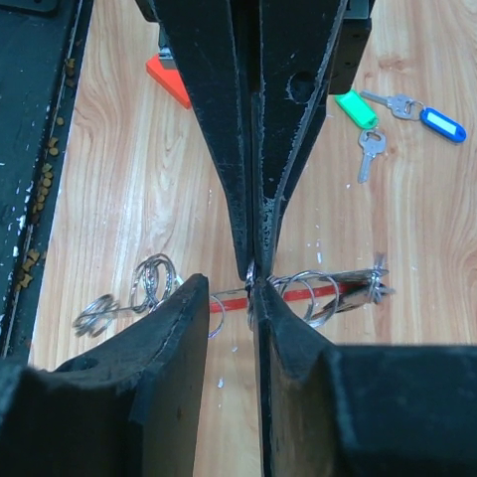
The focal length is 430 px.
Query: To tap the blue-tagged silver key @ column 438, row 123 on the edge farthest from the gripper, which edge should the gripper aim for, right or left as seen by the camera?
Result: Right.
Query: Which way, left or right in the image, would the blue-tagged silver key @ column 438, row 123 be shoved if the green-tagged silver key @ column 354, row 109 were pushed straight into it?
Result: Right.
